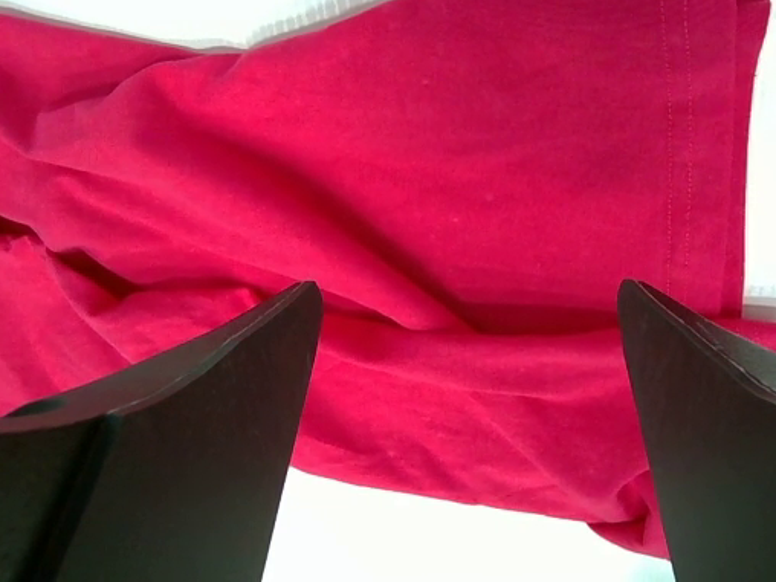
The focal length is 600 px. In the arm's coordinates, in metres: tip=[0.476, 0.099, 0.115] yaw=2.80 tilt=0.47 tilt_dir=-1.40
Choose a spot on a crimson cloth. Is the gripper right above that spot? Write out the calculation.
Crimson cloth: pixel (512, 139)
Going straight down, the gripper lands at: (528, 160)
Offset right in the picture ≈ -0.006 m
Offset up in the picture ≈ 0.008 m
Picture right, in the arm's axes = (cos(yaw), sin(yaw)) = (cos(2.80), sin(2.80)) = (-0.942, 0.335)
Picture up, in the arm's axes = (-sin(yaw), cos(yaw)) = (-0.335, -0.942)
Move = offset right × picture right + offset up × picture up = -0.006 × (-0.942, 0.335) + 0.008 × (-0.335, -0.942) = (0.003, -0.010) m
Target = tip + move = (0.476, 0.099) + (0.003, -0.010) = (0.479, 0.089) m
Distance to move = √(0.003² + (-0.010)²) = 0.010 m
Lined up (within 0.02 m)? 0.010 < 0.02, so yes
